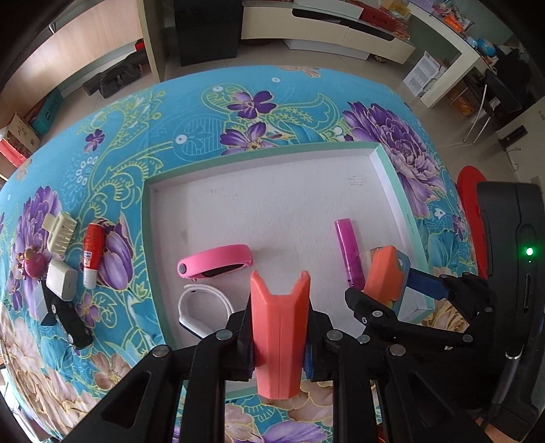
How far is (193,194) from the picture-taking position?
0.210 m

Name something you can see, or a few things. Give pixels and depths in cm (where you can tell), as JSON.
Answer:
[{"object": "white watch", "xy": [201, 307], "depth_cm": 18.9}, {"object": "white tray", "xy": [273, 204], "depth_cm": 22.0}, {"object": "white charger", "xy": [61, 285]}, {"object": "black toy car", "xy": [73, 324]}, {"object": "red glue tube", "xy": [93, 252]}, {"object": "cream comb-like block", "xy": [60, 232]}]

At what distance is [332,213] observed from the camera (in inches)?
9.00

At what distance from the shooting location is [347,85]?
0.282 m

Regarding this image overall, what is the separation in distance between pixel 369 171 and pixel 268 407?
1.032ft

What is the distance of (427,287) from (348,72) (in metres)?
1.403

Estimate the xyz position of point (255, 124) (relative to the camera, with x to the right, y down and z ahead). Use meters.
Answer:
(-0.027, -0.149, 0.239)

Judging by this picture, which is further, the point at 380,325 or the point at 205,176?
the point at 205,176

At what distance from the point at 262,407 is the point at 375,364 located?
181mm

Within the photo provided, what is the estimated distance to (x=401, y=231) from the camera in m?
0.236

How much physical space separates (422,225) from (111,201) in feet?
1.366

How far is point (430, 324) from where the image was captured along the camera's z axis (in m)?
0.219

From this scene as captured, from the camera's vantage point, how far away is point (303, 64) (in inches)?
34.95

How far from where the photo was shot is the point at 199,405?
42mm

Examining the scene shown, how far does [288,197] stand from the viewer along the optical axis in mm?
225

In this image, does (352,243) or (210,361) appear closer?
(210,361)

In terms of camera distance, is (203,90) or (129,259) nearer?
(129,259)

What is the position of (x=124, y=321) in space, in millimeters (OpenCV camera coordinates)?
(-166, 88, 172)
